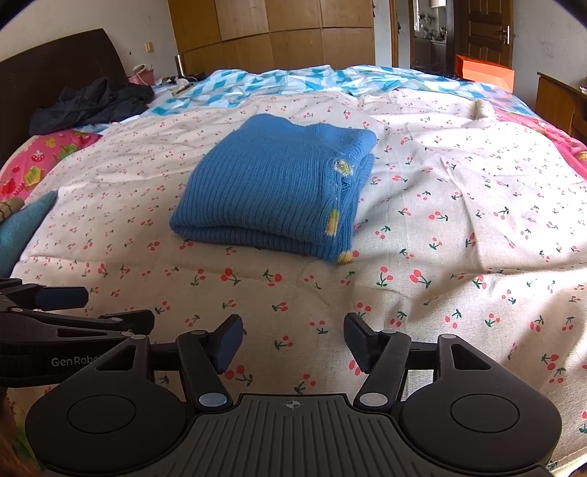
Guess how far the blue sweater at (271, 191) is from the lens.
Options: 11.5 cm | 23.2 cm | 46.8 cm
23.2 cm
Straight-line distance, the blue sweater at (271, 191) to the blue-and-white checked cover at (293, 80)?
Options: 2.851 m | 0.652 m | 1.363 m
0.652 m
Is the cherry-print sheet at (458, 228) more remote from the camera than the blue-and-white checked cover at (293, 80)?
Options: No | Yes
No
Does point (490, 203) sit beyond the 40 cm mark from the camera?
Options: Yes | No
No
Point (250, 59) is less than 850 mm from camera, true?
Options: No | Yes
No
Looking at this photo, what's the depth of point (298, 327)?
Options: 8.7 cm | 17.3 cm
17.3 cm
